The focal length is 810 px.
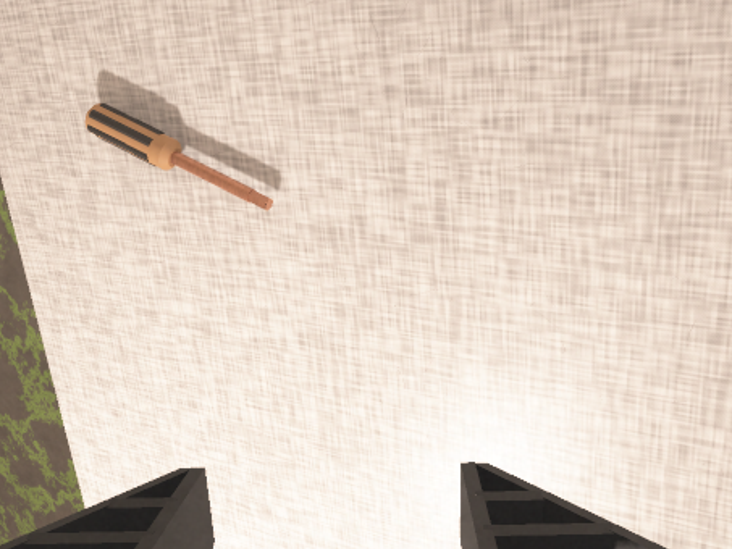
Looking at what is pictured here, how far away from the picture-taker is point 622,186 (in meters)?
0.288

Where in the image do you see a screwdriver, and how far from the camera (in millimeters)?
(160,150), 379 millimeters

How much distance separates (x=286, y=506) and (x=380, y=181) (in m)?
0.199

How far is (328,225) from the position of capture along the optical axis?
36.2cm

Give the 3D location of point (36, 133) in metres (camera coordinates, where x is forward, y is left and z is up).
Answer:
(0.443, 0.177, 0.076)

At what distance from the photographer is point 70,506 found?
2.072m

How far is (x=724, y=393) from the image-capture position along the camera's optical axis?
29.2 cm

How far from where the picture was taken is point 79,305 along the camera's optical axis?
47.4 cm

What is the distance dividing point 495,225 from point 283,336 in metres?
0.131

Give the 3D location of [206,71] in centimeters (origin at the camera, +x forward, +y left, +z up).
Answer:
(36.9, 7.2, 9.1)

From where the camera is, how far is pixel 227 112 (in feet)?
1.216

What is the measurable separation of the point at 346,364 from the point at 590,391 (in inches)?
4.61

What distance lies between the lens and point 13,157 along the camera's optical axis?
0.460m

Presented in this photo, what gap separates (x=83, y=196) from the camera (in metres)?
0.441

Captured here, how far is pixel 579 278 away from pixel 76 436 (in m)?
0.358
